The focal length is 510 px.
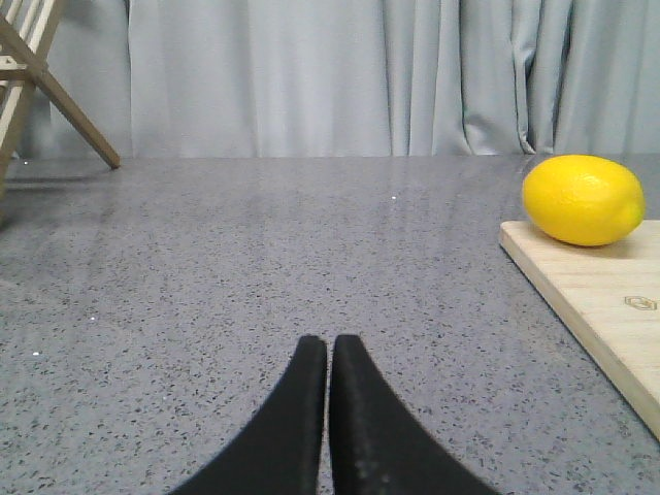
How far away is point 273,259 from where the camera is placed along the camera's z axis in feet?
1.342

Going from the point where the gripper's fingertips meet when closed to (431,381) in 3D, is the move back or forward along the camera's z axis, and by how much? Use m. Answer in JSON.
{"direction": "forward", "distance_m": 0.148}

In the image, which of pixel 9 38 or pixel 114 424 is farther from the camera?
pixel 9 38

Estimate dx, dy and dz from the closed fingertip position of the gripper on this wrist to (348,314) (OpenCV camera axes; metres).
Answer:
(0.012, 0.023, 0.211)

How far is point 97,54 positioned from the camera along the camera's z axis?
27.09 inches

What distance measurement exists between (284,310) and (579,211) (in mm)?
209

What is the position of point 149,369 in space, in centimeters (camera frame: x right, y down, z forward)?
(-9.8, 7.7, 27.7)

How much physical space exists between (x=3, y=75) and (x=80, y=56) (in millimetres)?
216

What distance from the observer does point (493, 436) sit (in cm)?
22.8

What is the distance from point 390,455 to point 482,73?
702 mm

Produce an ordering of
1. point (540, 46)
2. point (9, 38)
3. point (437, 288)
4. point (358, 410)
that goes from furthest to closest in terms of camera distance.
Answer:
point (540, 46), point (9, 38), point (437, 288), point (358, 410)

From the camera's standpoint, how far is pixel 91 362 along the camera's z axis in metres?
0.284

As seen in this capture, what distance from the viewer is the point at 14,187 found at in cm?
61.0

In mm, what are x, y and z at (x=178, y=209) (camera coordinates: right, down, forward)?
(-157, -18, 527)

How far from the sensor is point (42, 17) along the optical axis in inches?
21.10

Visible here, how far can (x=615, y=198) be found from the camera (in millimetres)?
338

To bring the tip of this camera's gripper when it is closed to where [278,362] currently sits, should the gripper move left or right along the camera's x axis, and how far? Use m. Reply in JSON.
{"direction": "left", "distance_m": 0.028}

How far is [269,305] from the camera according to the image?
339mm

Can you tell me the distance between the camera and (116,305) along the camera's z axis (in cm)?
34.3

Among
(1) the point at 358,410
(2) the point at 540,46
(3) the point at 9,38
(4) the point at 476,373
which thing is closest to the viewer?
(1) the point at 358,410

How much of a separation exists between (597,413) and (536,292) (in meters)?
0.118

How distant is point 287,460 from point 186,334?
0.256 metres

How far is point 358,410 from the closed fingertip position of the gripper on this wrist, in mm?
35

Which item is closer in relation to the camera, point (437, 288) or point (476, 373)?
point (476, 373)

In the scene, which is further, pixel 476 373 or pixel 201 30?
pixel 201 30

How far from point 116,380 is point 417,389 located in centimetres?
15.7

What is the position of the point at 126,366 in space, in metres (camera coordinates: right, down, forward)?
(-0.112, 0.076, 0.280)
